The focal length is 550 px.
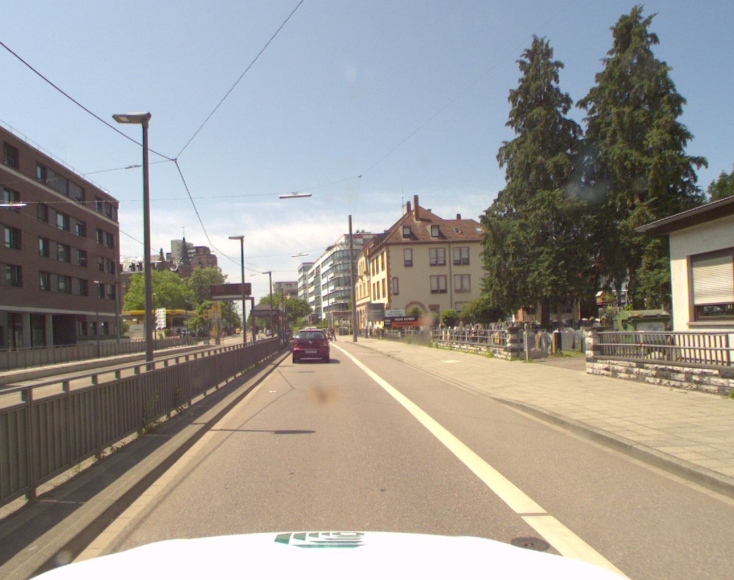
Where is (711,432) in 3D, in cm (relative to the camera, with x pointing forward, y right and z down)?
(694, 404, 169)

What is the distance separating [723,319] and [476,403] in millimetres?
6036

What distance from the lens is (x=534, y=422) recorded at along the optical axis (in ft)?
27.8

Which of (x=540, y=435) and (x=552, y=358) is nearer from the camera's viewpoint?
(x=540, y=435)

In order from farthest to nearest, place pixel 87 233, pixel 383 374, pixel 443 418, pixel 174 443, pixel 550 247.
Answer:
pixel 87 233, pixel 550 247, pixel 383 374, pixel 443 418, pixel 174 443

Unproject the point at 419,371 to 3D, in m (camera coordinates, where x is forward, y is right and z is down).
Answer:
(18.37, 1.62, 2.67)

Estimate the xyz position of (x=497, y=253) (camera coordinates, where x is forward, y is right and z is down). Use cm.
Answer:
(2971, 658, -183)

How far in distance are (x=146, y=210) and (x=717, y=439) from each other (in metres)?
7.99

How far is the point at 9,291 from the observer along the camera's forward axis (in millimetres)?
39263

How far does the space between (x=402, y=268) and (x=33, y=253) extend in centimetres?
4029

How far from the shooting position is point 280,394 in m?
12.0

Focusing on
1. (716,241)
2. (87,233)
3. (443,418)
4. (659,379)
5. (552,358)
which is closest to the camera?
(443,418)

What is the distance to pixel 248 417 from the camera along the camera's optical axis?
28.8 feet

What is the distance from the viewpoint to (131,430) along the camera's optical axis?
6.95 metres

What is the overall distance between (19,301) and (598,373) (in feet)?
139

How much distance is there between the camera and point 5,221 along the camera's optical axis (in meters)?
39.3

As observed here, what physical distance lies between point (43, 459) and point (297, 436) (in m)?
3.37

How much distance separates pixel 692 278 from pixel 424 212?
60961 millimetres

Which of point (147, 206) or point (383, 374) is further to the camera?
point (383, 374)

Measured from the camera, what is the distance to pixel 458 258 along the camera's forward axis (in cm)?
6961

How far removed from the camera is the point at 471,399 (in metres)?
11.1

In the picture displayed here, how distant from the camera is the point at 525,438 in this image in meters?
7.29
